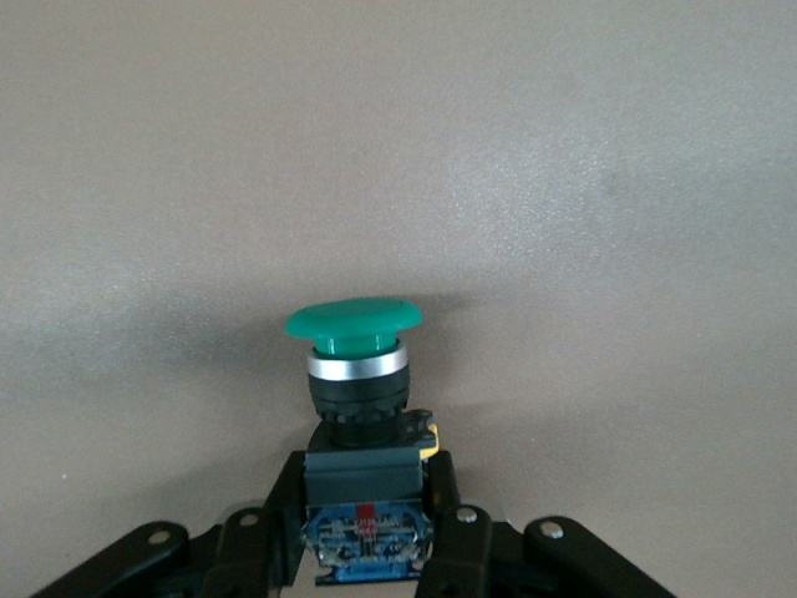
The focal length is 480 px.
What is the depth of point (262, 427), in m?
0.161
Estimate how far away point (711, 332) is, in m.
0.155
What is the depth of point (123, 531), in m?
0.165
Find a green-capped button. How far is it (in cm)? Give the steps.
Position in the image: (350, 329)
Edges: (285, 328), (407, 328)
Size in pixels = 407 − 285 = 122 px
Actual size ≈ 3.4 cm
Distance = focal length × actual size / size in pixels = 480 × 3.4 / 122 = 13.4 cm
